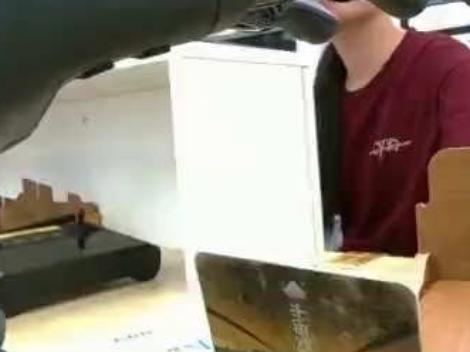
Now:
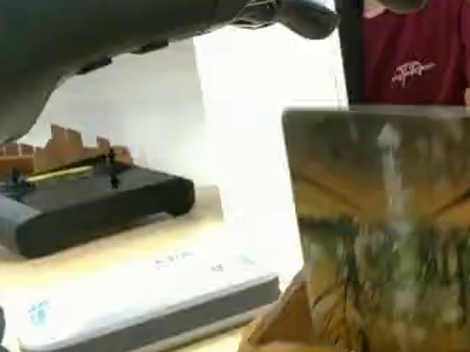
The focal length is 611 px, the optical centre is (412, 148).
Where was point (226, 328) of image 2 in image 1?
out of view
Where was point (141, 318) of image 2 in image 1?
out of view
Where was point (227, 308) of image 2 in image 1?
out of view
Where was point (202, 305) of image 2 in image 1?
out of view
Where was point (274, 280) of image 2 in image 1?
out of view
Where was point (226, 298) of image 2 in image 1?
out of view
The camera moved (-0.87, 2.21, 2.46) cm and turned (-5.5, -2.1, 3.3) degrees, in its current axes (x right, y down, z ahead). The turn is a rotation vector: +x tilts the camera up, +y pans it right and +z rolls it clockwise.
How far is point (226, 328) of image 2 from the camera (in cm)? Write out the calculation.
In image 1: out of view, so can't triangulate
Depth ~ 30.6 cm
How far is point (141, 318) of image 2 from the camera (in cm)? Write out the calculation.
In image 1: out of view, so can't triangulate
Depth ~ 28.1 cm
